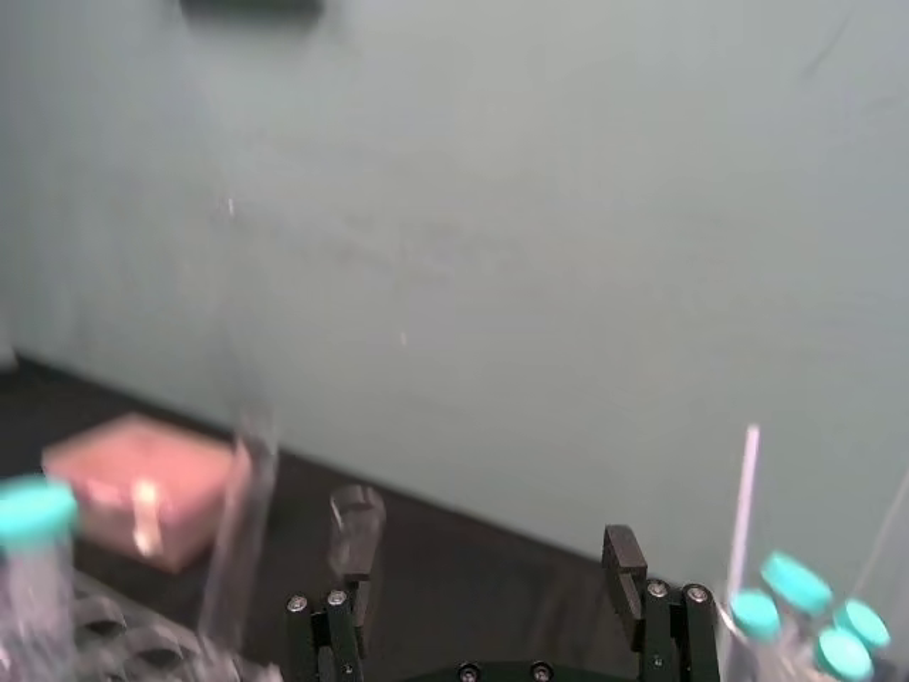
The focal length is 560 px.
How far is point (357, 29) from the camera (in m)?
0.745
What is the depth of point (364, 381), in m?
0.873
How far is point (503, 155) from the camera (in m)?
0.719
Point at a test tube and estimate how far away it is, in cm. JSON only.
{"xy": [225, 600], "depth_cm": 38.3}
